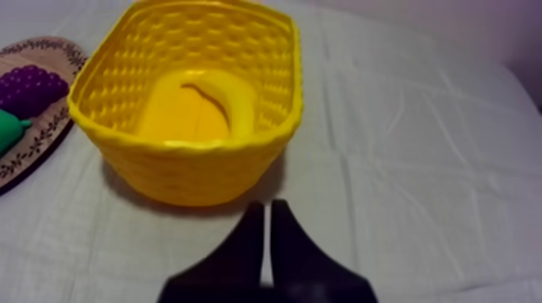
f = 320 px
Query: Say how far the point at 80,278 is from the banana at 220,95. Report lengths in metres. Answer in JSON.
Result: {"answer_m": 0.254}
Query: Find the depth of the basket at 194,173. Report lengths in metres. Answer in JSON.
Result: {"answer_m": 0.208}
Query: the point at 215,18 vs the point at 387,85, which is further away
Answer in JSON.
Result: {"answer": "point at 387,85"}
